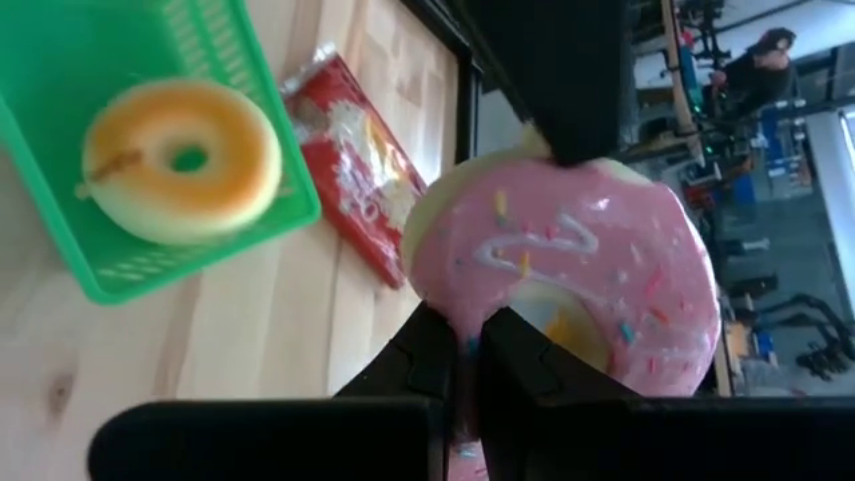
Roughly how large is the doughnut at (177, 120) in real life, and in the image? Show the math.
Actual span ≈ 7.7 cm
Edge pixels: (182, 80), (182, 243)
Span in the image = 243 - 80 = 163 px
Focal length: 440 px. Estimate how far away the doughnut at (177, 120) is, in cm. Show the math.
Depth = focal length × actual span / span in the image = 440 × 7.7 / 163 = 20.8 cm
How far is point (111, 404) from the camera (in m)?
0.197
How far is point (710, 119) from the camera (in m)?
2.876
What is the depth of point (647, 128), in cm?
314.7
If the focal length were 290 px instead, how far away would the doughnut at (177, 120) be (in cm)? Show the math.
Depth = focal length × actual span / span in the image = 290 × 7.7 / 163 = 13.7 cm
